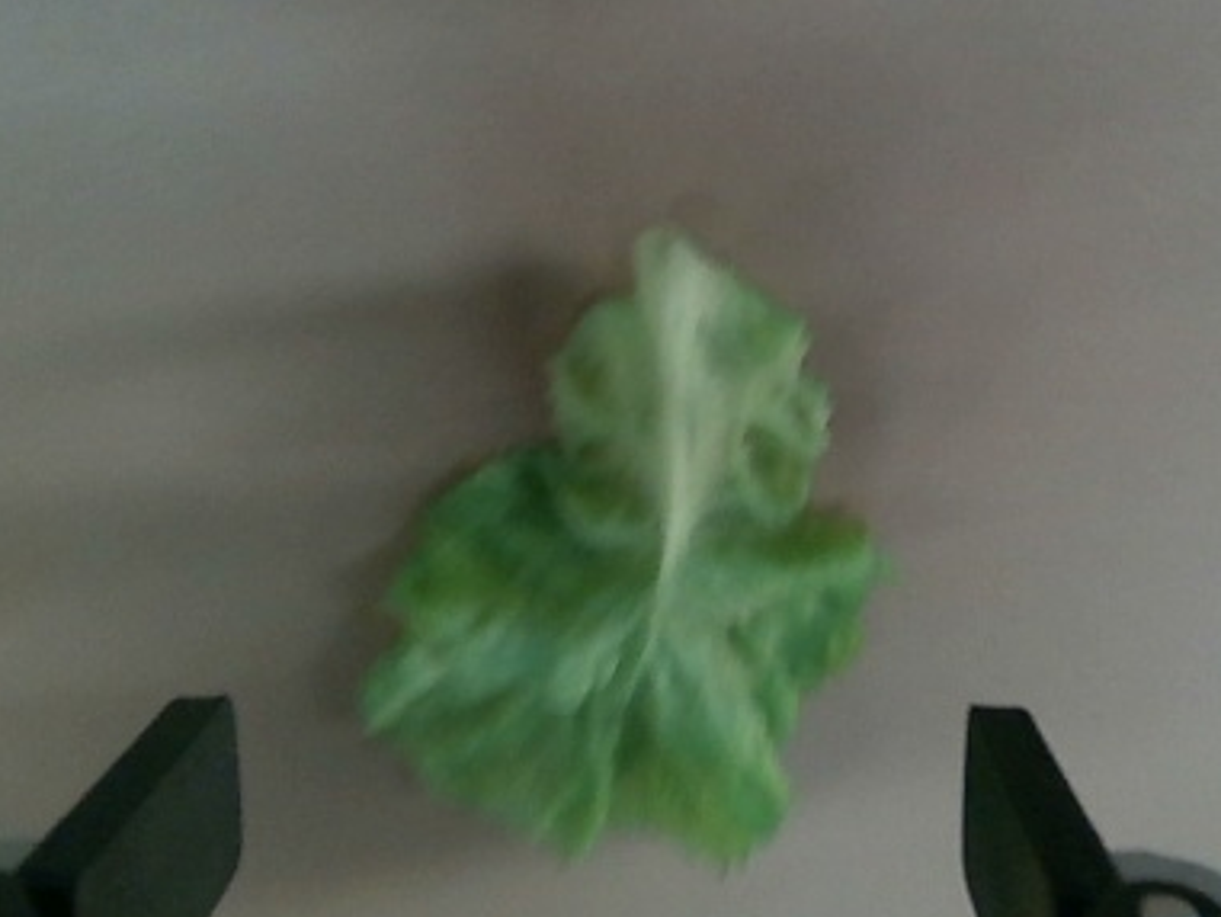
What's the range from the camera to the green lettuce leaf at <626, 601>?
28.3 centimeters.
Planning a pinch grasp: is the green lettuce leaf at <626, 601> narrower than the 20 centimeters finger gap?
Yes.
